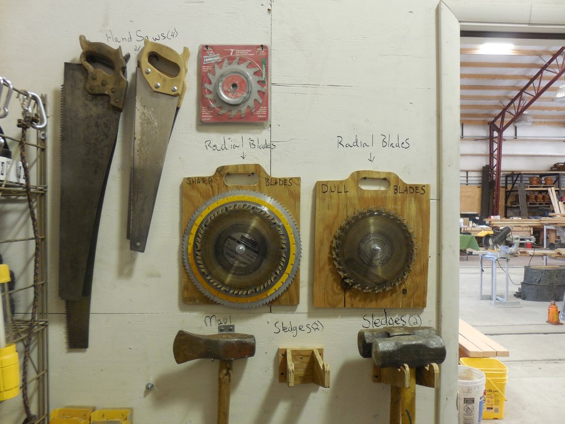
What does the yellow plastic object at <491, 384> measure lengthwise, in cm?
Roughly 38 cm.
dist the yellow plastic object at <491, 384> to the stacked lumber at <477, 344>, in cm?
Roughly 24 cm.
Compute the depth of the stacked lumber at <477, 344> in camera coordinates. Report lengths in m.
Roughly 2.60 m.
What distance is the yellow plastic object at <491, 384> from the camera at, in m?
Roughly 2.52 m.
